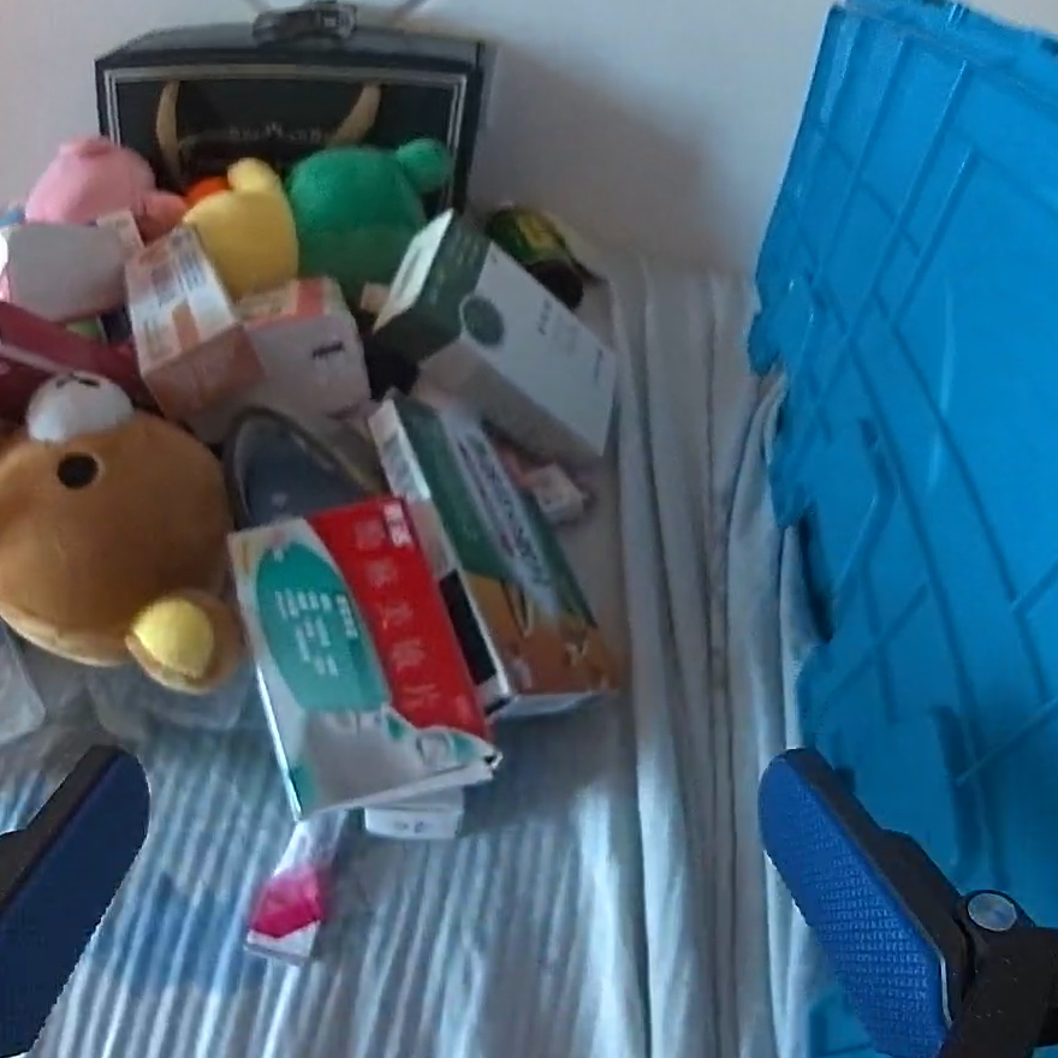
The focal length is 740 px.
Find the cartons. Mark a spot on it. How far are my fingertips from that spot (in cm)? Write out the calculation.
Where the fingertips would meet: at (461, 737), depth ~ 12.9 cm
Cartons: at (374, 642), depth ~ 26.0 cm
Forward = object depth - fingertip depth = 26.0 - 12.9 = 13.1 cm
Right of the fingertips ~ -3.0 cm
Down from the fingertips ~ 0.2 cm
Total distance = sqrt(forward**2 + right**2 + down**2) = sqrt(13.1**2 + (-3.0)**2 + 0.2**2) = 13.4 cm
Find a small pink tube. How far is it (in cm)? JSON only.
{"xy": [296, 889], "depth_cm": 25.8}
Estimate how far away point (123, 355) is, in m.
0.283
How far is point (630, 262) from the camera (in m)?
0.635
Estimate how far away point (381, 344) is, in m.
0.369
